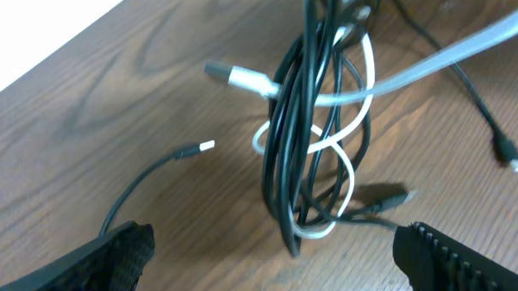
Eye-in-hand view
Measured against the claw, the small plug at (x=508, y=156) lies right.
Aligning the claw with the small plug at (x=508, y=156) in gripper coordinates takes 189 mm to the right and 38 mm down.
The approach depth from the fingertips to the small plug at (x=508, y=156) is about 125 mm.
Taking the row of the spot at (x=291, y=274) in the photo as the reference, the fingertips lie above it.
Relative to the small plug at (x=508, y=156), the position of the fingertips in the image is lower.
